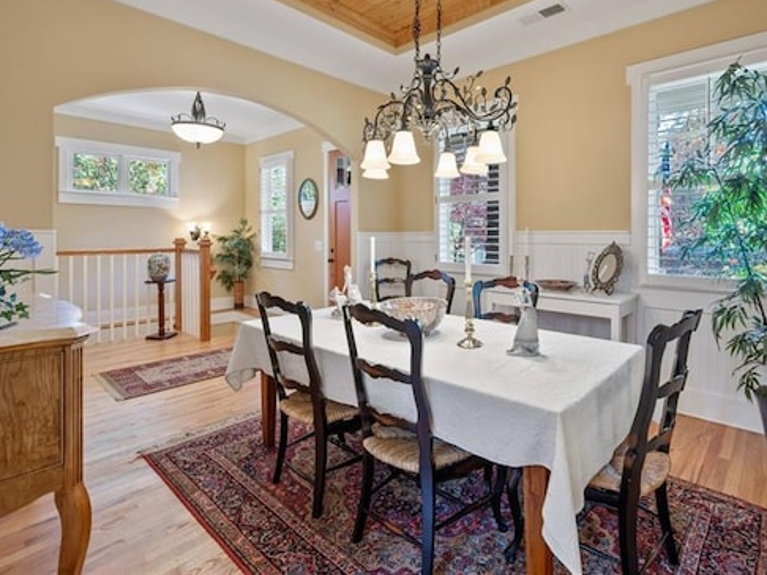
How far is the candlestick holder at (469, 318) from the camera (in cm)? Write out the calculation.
Opposite edges: (471, 281), (462, 348)
Real size ≈ 31.9 cm
Apparent size = √((471 − 462)² + (348 − 281)²) = 68 px
Focal length ≈ 440 px
Depth = focal length × real size / apparent size = 440 × 31.9 / 68 = 206.4 cm
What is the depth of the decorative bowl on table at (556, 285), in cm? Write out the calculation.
Opposite edges: (535, 282), (576, 285)
Real size ≈ 33.0 cm
Apparent size = √((576 − 535)² + (285 − 282)²) = 41 px
Depth = focal length × real size / apparent size = 440 × 33.0 / 41 = 354.1 cm
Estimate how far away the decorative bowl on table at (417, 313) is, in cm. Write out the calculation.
Opposite edges: (380, 302), (436, 329)
Real size ≈ 33.2 cm
Apparent size = √((436 − 380)² + (329 − 302)²) = 62 px
Depth = focal length × real size / apparent size = 440 × 33.2 / 62 = 235.6 cm
